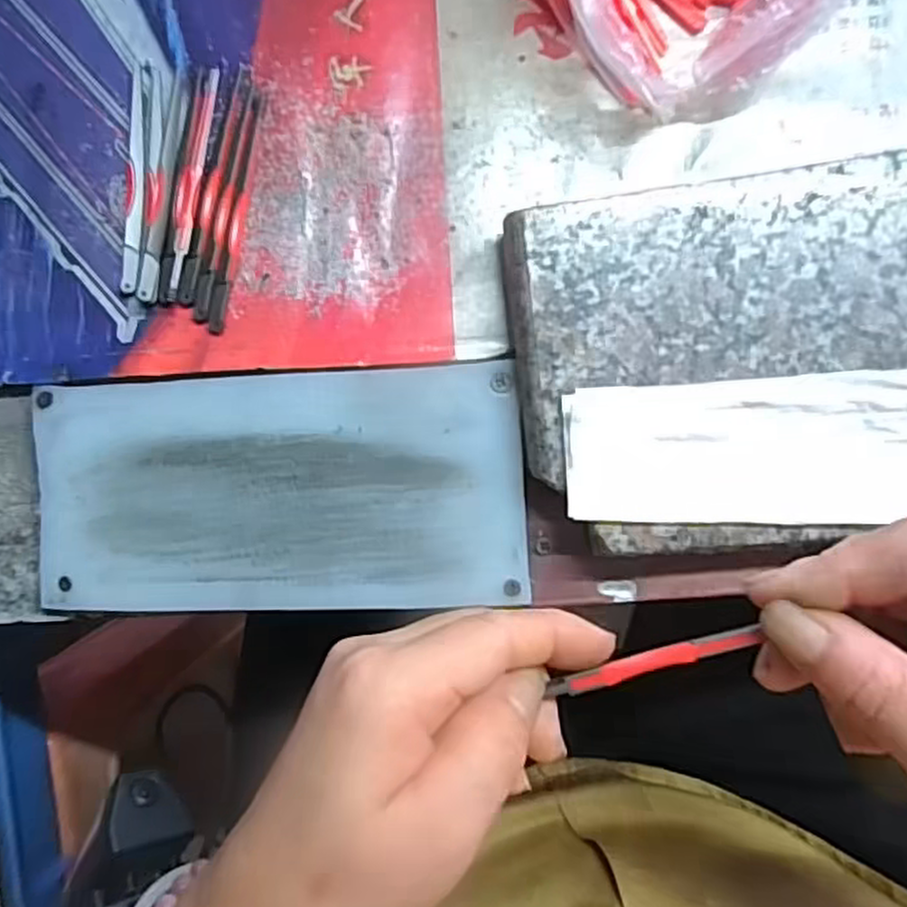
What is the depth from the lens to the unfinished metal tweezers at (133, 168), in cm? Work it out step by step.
Edge pixels: (142, 66), (129, 298)
Actual span parallel to the image plane ≈ 9.9 cm
Span in the image = √((142 - 129)² + (298 - 66)²) = 232 px
Focal length ≈ 720 px
Distance from the camera = focal length × actual span / span in the image = 720 × 9.9 / 232 = 30.7 cm
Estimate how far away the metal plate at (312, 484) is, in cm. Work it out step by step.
Edge pixels: (40, 509), (525, 481)
Actual span parallel to the image plane ≈ 19.5 cm
Span in the image = √((525 - 40)² + (509 - 481)²) = 486 px
Distance from the camera = focal length × actual span / span in the image = 720 × 19.5 / 486 = 28.9 cm
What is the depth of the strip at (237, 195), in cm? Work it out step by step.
Edge pixels: (256, 87), (211, 333)
Actual span parallel to the image plane ≈ 10.5 cm
Span in the image = √((256 - 211)² + (333 - 87)²) = 250 px
Distance from the camera = focal length × actual span / span in the image = 720 × 10.5 / 250 = 30.2 cm
